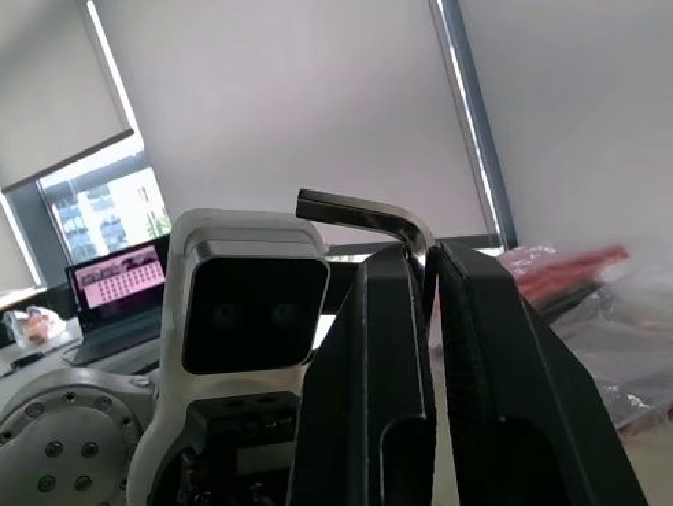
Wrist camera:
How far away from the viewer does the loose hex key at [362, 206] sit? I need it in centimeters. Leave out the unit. 10.6
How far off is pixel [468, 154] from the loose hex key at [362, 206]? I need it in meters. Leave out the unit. 0.910
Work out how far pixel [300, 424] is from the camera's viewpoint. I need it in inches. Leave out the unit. 2.5
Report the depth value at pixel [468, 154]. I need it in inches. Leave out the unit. 38.1
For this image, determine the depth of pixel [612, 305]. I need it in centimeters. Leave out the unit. 53.8
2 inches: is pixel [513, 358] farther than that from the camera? yes
